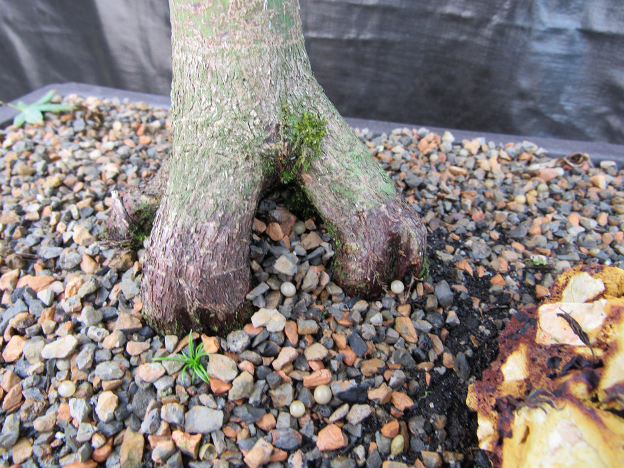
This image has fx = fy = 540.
From the small stone at pixel x=202, y=420 to the grass sprout at pixel x=190, y=361 it is 20 mm.
The range from the camera to the point at x=135, y=217 is 219 mm.
Looking through the camera, the small stone at pixel x=202, y=420 is about 171 mm away.
The grass sprout at pixel x=190, y=361 lies at roughly 182 mm from the camera.
The distance from the camera to the point at x=73, y=370 is 185 mm.
